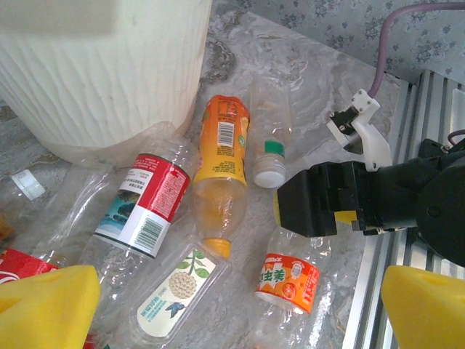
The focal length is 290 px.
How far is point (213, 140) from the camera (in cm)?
33.3
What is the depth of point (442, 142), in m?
0.488
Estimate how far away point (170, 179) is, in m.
0.285
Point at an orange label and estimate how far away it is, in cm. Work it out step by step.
Pixel: (289, 278)
Endpoints: (261, 271), (315, 289)
Apparent size = sqrt((315 - 261)^2 + (289 - 271)^2) = 57 px
Actual size: about 5.4 cm
Depth = focal length * actual size / apparent size = 290 * 5.4 / 57 = 27.5 cm
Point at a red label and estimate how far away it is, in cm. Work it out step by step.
Pixel: (165, 189)
Endpoints: (145, 207), (168, 161)
Apparent size = sqrt((168 - 145)^2 + (207 - 161)^2) = 51 px
Actual size: about 5.0 cm
Depth = focal length * actual size / apparent size = 290 * 5.0 / 51 = 28.4 cm
